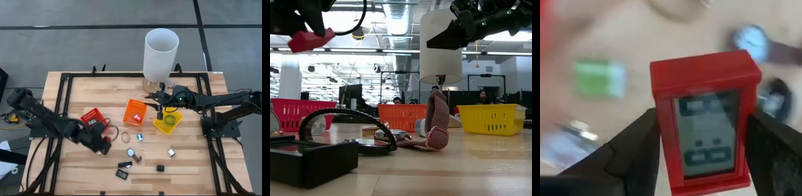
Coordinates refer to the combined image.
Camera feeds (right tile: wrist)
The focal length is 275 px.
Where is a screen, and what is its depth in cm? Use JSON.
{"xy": [703, 123], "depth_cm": 9.4}
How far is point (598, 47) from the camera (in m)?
0.23
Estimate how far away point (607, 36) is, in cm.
23.7
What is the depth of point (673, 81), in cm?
8.7
